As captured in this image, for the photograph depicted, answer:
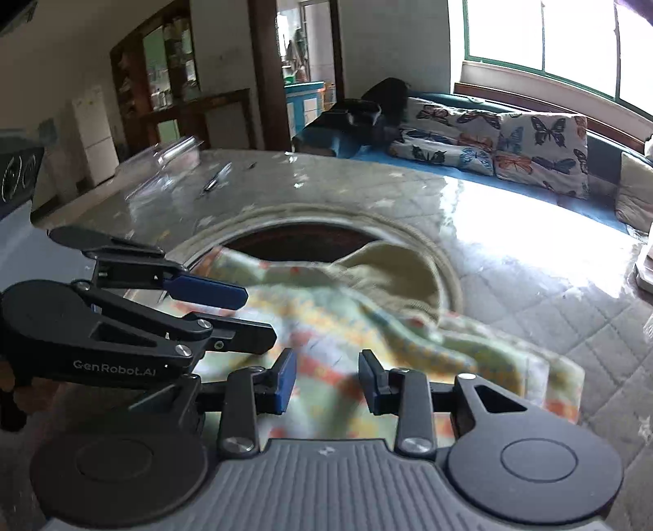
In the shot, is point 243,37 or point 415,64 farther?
point 243,37

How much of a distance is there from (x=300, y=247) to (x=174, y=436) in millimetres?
267

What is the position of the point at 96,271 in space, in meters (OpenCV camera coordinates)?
(-0.129, -0.007, 0.134)

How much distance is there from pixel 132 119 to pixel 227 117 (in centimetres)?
241.7

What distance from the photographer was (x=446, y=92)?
5.107 ft

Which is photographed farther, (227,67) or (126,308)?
(227,67)

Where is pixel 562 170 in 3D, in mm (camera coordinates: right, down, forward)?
(1280, -609, 1188)

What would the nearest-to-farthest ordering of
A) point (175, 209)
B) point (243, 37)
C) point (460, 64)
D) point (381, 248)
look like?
1. point (381, 248)
2. point (175, 209)
3. point (460, 64)
4. point (243, 37)

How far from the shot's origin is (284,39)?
2846 mm

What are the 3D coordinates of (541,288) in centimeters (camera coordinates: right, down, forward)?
(20.0, 0.6, 23.1)

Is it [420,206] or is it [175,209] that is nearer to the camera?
[420,206]

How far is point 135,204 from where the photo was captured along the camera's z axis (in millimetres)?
466

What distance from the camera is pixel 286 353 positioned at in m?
0.12

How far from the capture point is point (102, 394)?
0.569 feet

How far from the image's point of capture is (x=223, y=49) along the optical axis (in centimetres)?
208.6

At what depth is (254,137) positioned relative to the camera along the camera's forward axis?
8.372 feet

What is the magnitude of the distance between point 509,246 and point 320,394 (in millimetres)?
262

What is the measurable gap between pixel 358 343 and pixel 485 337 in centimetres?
9.1

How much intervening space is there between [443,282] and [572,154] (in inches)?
65.64

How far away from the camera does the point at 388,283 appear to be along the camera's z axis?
23.4cm

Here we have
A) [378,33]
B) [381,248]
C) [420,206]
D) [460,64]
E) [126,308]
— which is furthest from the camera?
[460,64]

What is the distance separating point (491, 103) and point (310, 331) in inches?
76.10

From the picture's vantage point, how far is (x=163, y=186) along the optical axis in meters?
0.50
